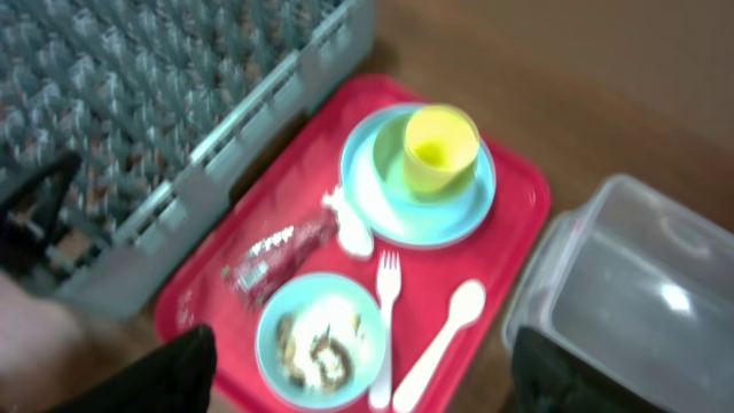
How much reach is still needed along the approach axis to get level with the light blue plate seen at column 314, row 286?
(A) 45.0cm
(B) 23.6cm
B

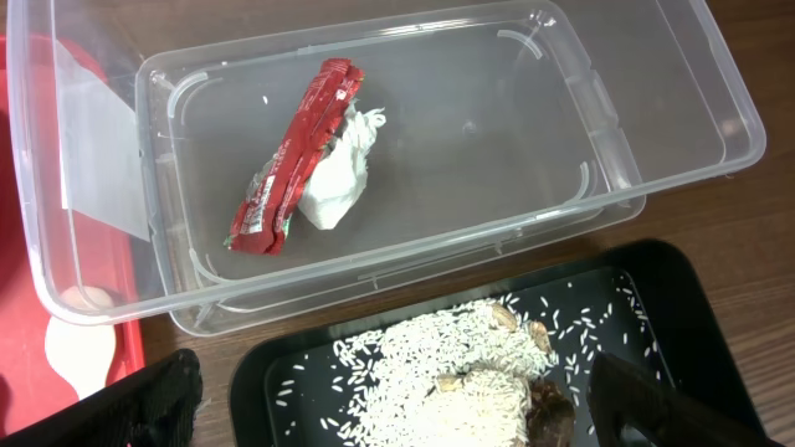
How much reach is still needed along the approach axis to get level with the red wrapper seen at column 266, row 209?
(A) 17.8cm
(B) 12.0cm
B

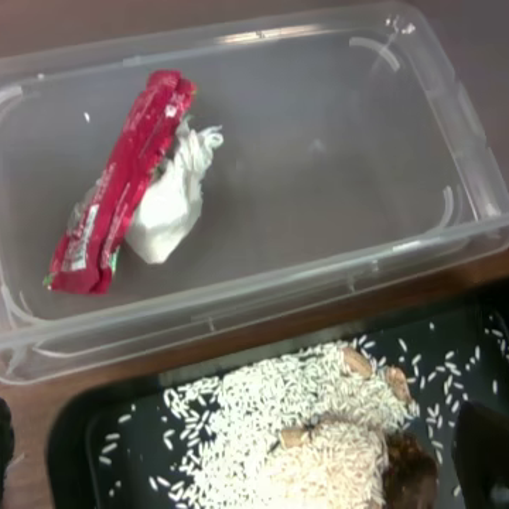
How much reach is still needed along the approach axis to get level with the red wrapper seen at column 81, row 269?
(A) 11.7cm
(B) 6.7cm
A

